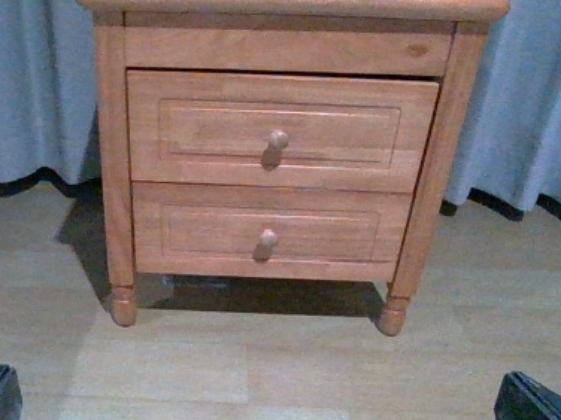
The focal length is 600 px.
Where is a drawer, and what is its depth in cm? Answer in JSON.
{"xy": [211, 128], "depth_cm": 72.1}
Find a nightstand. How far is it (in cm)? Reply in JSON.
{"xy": [284, 96], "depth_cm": 69.7}
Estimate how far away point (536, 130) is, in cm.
110.5
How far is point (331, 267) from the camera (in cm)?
81.4
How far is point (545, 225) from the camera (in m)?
1.228
